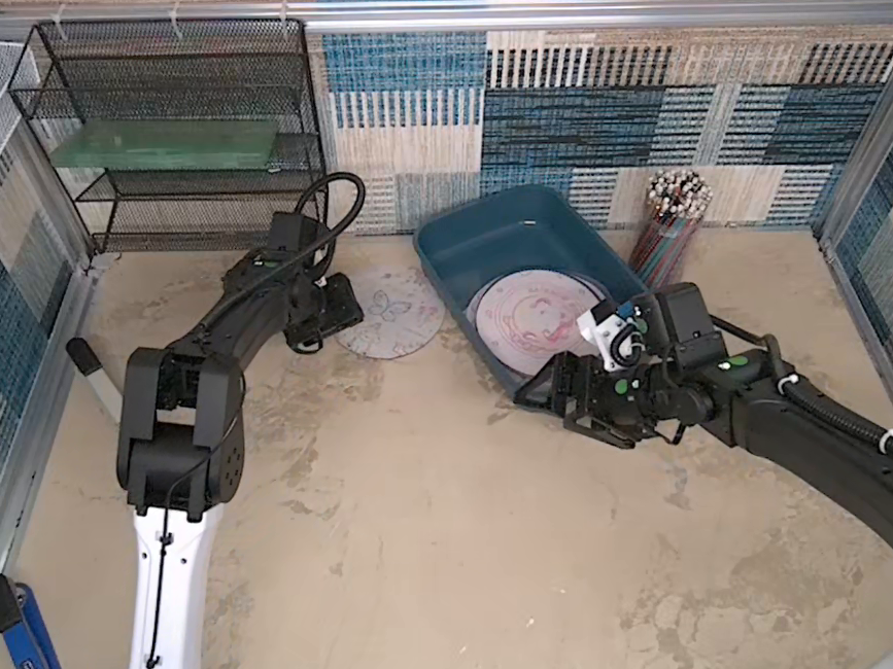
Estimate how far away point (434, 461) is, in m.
0.996
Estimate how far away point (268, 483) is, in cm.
97.7
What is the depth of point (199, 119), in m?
1.109
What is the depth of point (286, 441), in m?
1.008
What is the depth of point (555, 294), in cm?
110.2
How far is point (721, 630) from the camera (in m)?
0.855
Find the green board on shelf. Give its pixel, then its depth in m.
(102, 145), 0.997 m
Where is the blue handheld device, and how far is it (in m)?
(12, 604), 0.837 m
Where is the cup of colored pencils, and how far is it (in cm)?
(678, 198), 102.9 cm
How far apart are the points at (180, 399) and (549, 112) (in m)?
0.680
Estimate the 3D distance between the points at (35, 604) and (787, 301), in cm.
106.7
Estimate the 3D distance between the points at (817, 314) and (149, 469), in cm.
96.4
